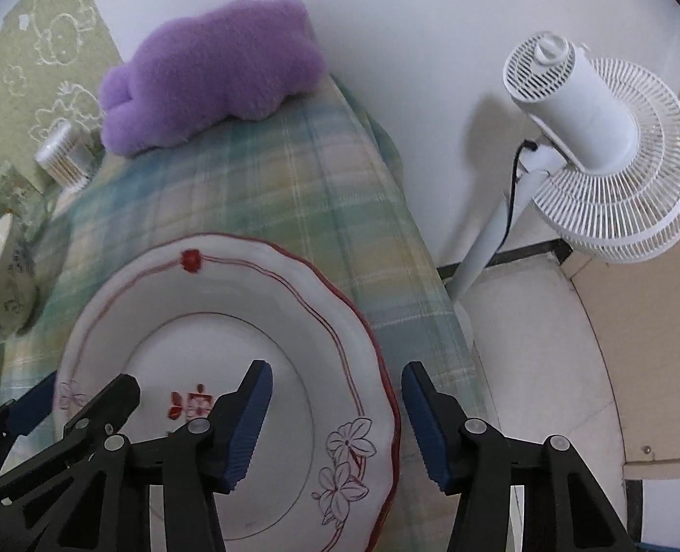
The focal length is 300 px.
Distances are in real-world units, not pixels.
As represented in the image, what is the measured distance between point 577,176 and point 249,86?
35.7cm

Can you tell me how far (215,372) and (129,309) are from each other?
5.9 cm

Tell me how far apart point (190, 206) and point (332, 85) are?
0.580 feet

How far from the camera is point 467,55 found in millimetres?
287

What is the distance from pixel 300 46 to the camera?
0.644ft

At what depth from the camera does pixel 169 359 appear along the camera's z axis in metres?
0.13

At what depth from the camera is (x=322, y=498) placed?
0.09 m

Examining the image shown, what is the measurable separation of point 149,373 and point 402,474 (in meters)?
0.13

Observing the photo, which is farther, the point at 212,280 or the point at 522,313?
the point at 522,313

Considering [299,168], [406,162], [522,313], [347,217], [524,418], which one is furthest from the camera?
[522,313]

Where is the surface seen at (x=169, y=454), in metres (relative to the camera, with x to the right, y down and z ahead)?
(-0.040, 0.041, 0.052)

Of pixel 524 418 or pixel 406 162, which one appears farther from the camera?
pixel 524 418

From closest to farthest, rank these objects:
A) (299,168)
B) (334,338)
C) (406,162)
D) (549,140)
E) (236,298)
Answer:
1. (334,338)
2. (236,298)
3. (299,168)
4. (549,140)
5. (406,162)

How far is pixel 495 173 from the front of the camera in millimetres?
501

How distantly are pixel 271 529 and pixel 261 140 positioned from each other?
24.9 cm

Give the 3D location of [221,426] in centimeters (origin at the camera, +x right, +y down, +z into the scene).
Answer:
(-3.2, 4.1, 6.9)

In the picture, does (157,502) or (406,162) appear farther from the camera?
(406,162)

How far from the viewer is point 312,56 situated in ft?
0.67

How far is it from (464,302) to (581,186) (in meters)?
0.67

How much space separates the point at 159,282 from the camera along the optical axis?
129 mm

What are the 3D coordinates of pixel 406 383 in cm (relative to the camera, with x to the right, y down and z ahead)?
(2.5, 4.0, 10.5)

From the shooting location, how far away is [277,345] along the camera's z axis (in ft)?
0.41

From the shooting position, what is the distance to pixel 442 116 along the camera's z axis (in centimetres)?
38.0
